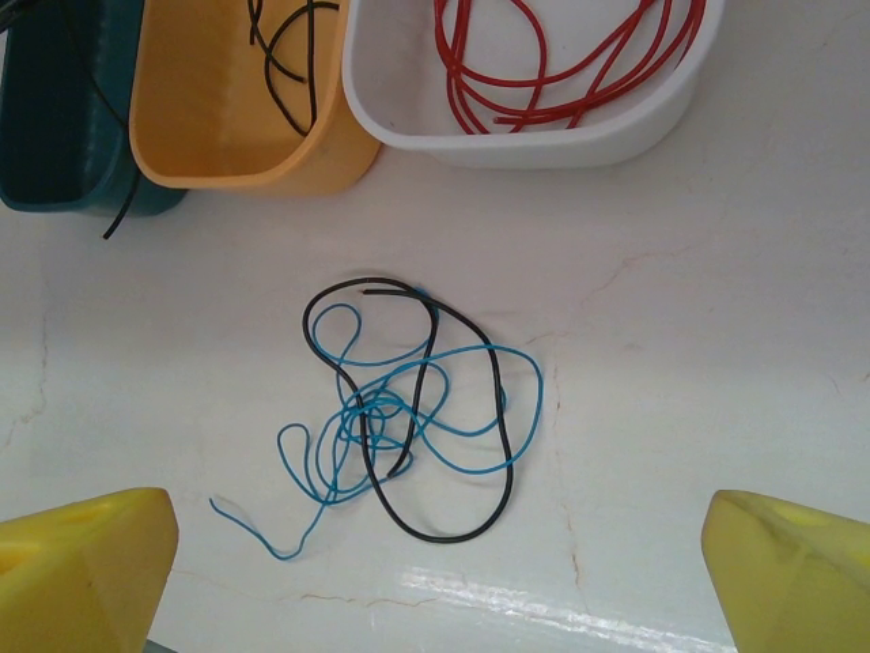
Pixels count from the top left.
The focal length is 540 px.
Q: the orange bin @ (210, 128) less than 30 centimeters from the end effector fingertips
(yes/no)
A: no
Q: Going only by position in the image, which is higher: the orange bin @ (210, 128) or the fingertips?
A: the orange bin @ (210, 128)
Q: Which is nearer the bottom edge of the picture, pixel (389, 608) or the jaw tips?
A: pixel (389, 608)
